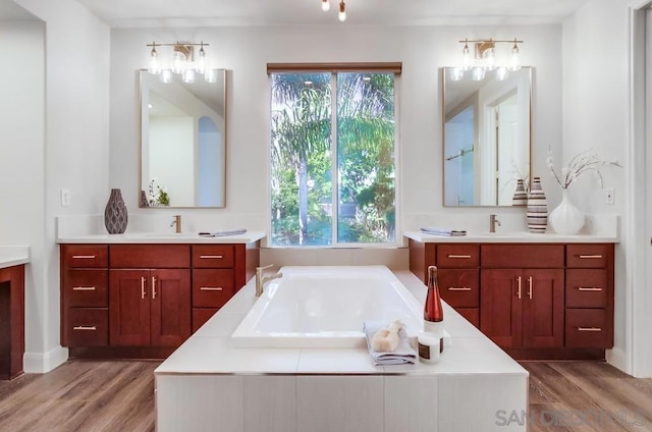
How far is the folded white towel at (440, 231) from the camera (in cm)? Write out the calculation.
Edge pixels: (420, 230), (466, 234)
Actual size: about 33.1 cm
Apparent size = sqrt((466 - 420)^2 + (234 - 230)^2) = 46 px
Focal length: about 380 px
Depth = focal length * actual size / apparent size = 380 * 33.1 / 46 = 273.4 cm
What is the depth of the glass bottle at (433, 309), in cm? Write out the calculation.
Edge pixels: (435, 266), (440, 352)
Actual size: about 30.9 cm
Apparent size = sqrt((440 - 435)^2 + (352 - 266)^2) = 86 px
Depth = focal length * actual size / apparent size = 380 * 30.9 / 86 = 136.5 cm
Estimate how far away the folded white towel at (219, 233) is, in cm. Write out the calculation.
Edge pixels: (198, 235), (246, 231)
Actual size: about 34.7 cm
Apparent size = sqrt((246 - 198)^2 + (235 - 231)^2) = 48 px
Depth = focal length * actual size / apparent size = 380 * 34.7 / 48 = 274.7 cm
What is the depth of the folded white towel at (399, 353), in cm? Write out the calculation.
Edge pixels: (368, 351), (416, 351)
Actual size: about 15.5 cm
Apparent size = 416 - 368 = 48 px
Depth = focal length * actual size / apparent size = 380 * 15.5 / 48 = 122.7 cm
